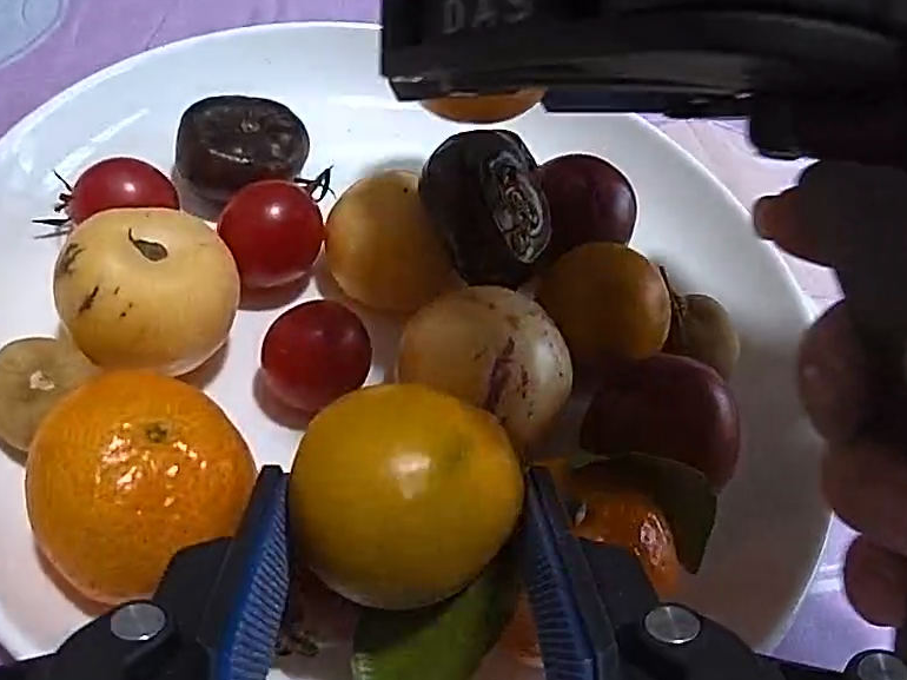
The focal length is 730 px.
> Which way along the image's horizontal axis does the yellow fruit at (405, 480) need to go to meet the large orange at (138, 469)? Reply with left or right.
left
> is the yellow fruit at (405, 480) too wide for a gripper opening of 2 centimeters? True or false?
true
